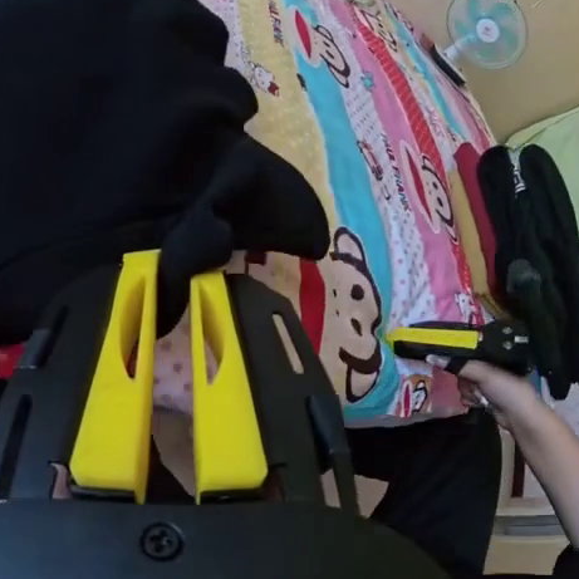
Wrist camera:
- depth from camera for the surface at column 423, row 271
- It's roughly 0.519 meters from the lens.
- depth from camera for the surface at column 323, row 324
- It's roughly 0.330 meters from the lens.
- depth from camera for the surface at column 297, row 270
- It's roughly 0.319 meters from the lens.
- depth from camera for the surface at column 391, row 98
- It's roughly 0.717 meters from the lens.
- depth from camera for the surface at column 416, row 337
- It's roughly 0.397 meters from the lens.
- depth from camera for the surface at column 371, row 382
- It's roughly 0.375 meters from the lens.
